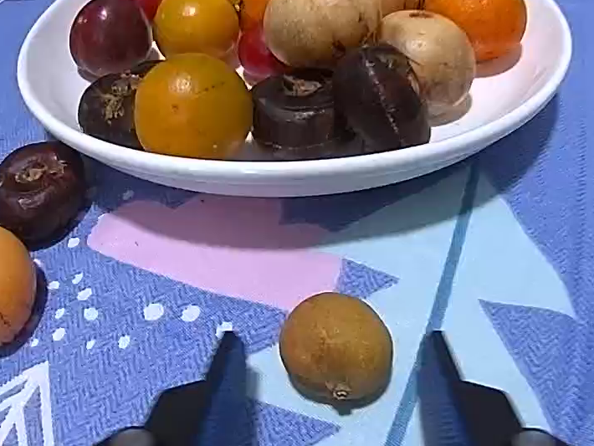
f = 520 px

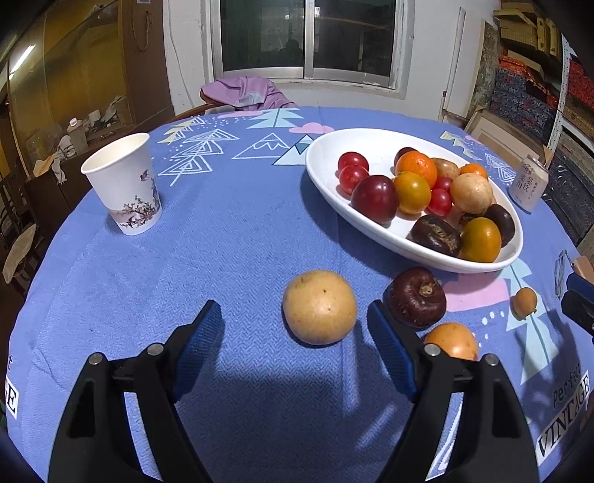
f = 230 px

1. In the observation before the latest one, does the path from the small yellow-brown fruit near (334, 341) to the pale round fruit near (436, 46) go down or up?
Up
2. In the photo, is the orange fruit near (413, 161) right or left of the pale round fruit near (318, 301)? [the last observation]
Right
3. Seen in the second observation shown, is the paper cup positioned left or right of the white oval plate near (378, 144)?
Left
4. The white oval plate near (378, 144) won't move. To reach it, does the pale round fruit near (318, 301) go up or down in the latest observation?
Up
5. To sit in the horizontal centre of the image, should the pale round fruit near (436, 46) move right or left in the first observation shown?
Left
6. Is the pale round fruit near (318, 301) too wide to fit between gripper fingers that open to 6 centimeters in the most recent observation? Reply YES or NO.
NO
